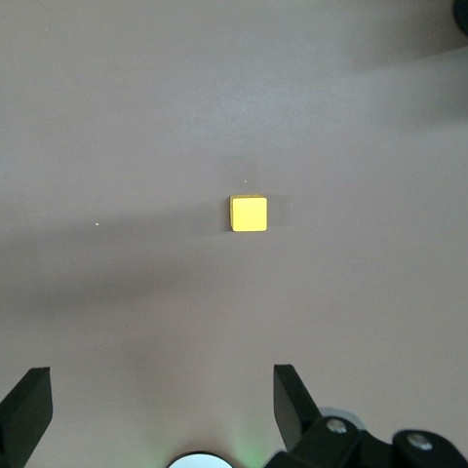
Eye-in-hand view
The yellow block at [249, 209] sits 408 millimetres from the gripper's fingertips.
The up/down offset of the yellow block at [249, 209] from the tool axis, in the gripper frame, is 53 millimetres up.
